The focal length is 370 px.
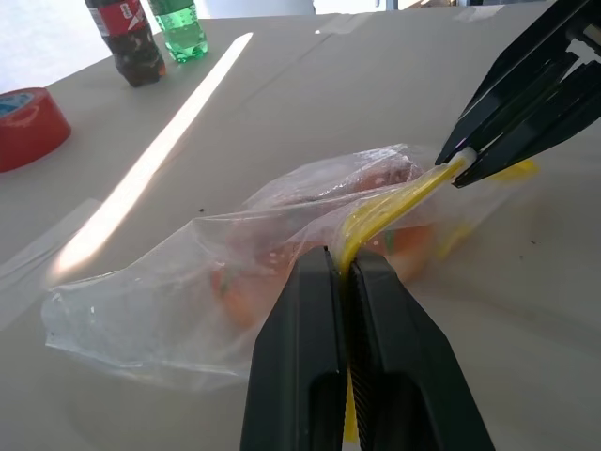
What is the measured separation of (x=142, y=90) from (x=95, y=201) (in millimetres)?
275

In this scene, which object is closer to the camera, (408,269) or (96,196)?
(408,269)

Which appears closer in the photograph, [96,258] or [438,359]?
[438,359]

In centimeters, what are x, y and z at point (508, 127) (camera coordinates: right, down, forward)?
(7.9, -3.8, 13.9)

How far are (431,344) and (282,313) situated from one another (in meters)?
0.03

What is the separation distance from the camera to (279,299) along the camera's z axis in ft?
0.24

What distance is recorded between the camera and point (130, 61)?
0.54m

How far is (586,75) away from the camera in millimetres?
125

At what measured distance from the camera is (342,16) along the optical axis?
0.62 metres

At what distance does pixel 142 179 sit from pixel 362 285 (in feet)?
1.08

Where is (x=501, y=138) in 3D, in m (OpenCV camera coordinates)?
(0.077, -0.034, 0.141)

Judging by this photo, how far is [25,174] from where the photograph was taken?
427 mm

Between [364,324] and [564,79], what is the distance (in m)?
0.13

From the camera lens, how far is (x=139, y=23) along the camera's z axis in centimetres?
50.9

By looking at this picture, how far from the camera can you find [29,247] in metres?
0.31

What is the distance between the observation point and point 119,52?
1.728ft

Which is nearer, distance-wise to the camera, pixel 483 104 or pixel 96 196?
pixel 483 104

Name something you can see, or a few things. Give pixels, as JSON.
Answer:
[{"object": "bag", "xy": [235, 282]}]
